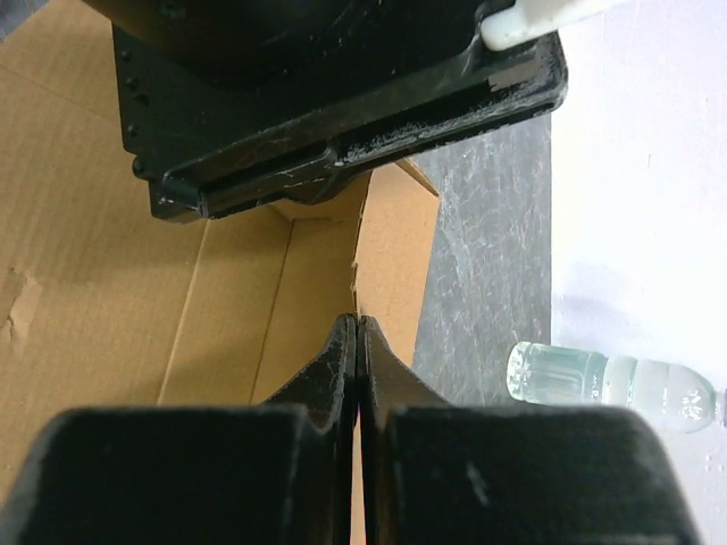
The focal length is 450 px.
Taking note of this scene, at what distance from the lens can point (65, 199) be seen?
6.30 inches

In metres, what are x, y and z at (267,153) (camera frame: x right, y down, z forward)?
(-0.020, -0.025, 0.095)

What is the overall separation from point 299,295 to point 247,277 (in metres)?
0.027

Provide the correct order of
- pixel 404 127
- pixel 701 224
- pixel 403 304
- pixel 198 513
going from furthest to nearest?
pixel 701 224, pixel 403 304, pixel 404 127, pixel 198 513

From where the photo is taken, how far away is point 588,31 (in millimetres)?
537

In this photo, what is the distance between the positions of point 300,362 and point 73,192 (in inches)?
4.53

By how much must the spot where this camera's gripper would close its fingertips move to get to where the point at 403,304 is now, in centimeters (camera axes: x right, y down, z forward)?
(1.8, -0.6, 1.8)

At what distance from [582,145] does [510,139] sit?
164 millimetres

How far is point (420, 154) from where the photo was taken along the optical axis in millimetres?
336

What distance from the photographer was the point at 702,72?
1.565 feet

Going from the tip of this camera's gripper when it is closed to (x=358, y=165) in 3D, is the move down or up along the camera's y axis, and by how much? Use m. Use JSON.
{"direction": "up", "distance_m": 0.046}

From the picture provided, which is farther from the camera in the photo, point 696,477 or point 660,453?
point 696,477

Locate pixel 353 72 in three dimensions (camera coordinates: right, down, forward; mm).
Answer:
(-1, -36, 80)

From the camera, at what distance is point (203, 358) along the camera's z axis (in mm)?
200

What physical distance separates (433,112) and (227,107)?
43mm

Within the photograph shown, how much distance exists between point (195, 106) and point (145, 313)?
0.116 metres

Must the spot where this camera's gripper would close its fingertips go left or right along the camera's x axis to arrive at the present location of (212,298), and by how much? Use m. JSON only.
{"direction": "left", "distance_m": 0.066}

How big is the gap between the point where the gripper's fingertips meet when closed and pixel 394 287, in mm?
23

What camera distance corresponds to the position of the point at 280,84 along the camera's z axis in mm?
85

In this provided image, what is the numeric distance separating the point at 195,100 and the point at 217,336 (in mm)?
133

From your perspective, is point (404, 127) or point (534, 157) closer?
point (404, 127)

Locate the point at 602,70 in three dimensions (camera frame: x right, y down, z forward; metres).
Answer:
(0.294, -0.247, 0.535)

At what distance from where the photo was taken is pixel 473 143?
0.398m

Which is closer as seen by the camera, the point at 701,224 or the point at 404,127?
the point at 404,127

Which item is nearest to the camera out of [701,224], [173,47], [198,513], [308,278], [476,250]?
[198,513]

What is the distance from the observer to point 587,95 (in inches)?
21.62

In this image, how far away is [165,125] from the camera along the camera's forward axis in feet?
0.319
